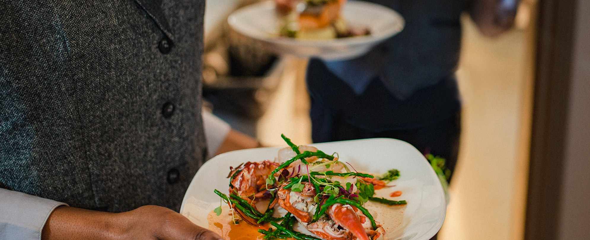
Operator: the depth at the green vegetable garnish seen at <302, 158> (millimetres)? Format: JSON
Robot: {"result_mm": 490}
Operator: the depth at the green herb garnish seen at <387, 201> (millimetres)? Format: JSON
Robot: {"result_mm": 487}
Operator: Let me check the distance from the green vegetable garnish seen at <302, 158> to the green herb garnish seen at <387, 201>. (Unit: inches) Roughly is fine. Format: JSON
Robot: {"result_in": 4}
